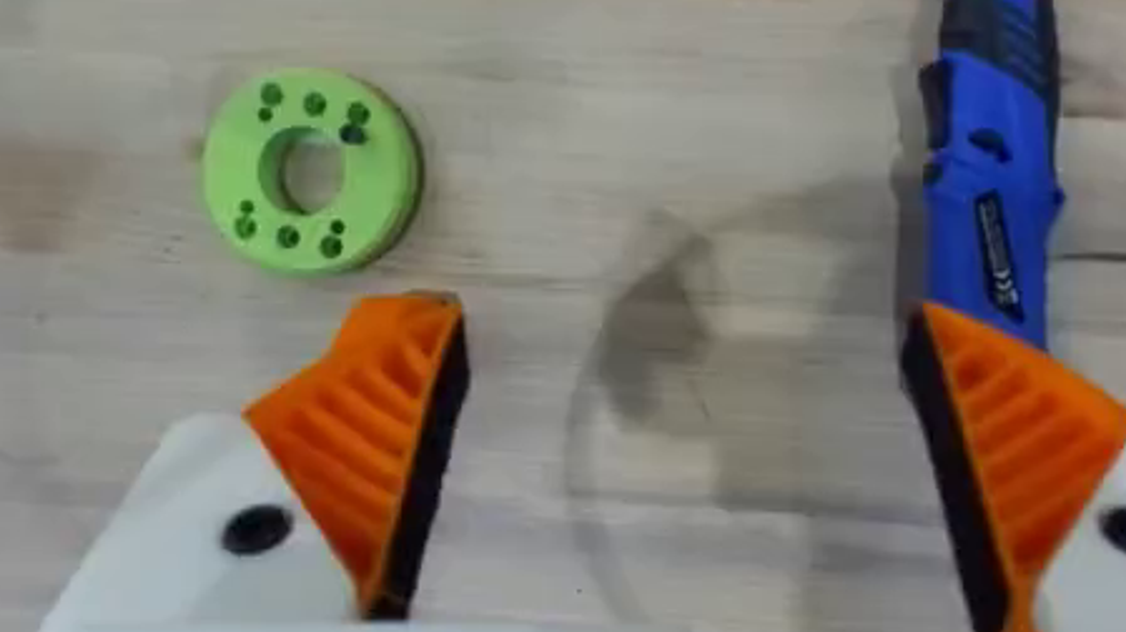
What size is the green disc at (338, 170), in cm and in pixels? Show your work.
Real size ≈ 9.1 cm
Edge pixels: (204, 170), (420, 170)
Size in the image = 420 - 204 = 216 px
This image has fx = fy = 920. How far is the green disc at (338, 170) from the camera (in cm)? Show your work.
Depth = focal length × real size / size in the image = 920 × 9.1 / 216 = 38.8 cm
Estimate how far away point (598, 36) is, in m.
0.400
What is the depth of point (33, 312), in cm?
41.6
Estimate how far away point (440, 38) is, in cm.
40.4
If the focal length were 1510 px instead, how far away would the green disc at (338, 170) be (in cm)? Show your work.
Depth = focal length × real size / size in the image = 1510 × 9.1 / 216 = 63.6 cm
